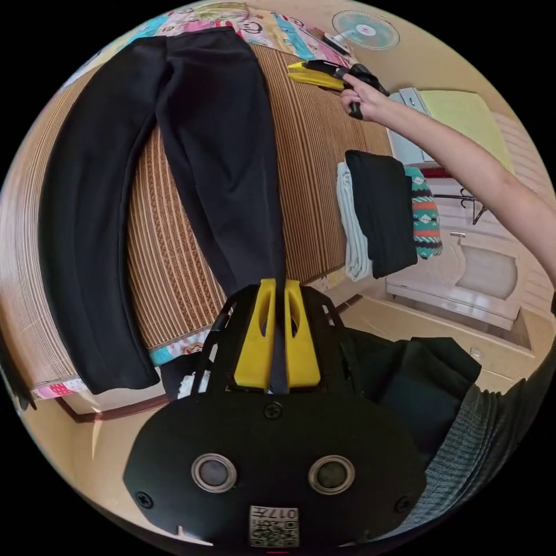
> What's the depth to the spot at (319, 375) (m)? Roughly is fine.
Approximately 0.06 metres.
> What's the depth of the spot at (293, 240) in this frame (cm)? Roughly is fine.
Estimated at 36 centimetres.
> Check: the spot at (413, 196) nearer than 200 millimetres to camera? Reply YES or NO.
NO
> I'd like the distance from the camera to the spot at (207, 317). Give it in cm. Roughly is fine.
Maybe 27 centimetres.
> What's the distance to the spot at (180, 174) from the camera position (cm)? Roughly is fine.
Somewhere near 19 centimetres.
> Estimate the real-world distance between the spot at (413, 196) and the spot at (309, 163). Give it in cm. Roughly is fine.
Roughly 39 centimetres in a straight line.
